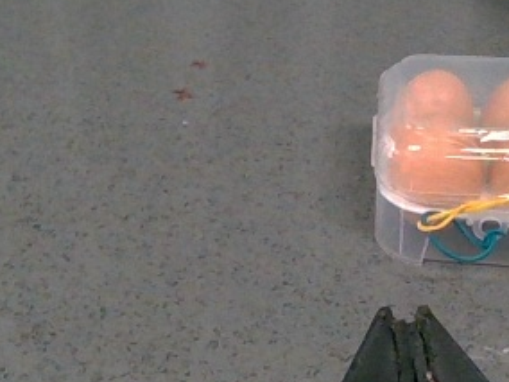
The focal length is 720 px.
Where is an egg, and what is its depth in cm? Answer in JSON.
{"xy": [434, 99], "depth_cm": 34.5}
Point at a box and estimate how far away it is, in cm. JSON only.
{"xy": [486, 155], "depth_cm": 30.7}
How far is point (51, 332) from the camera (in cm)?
28.1
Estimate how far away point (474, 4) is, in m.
0.648
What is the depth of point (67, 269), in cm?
31.4
